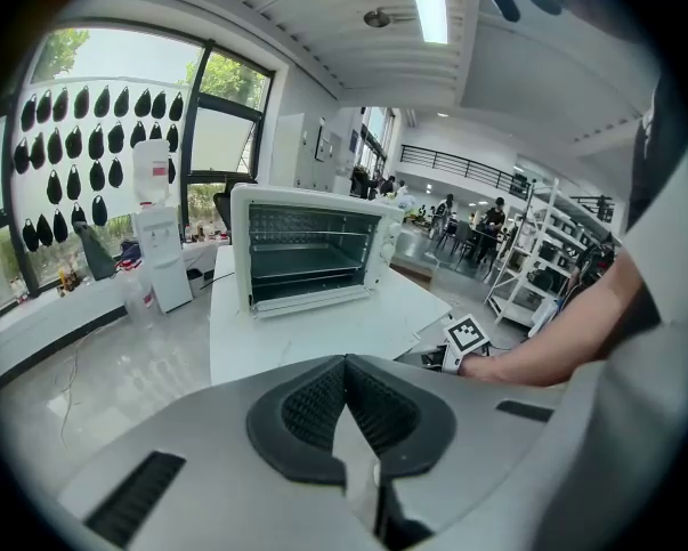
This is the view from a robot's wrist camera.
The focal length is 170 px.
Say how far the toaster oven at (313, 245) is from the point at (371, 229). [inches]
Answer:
About 9.0 in.
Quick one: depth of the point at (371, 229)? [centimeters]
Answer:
About 47.4 cm.
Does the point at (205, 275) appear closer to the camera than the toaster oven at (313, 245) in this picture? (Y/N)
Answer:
N.
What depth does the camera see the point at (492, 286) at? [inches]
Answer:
About 93.0 in.
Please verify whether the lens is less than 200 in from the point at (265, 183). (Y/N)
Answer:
Y.
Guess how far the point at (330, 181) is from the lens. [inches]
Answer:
About 90.8 in.
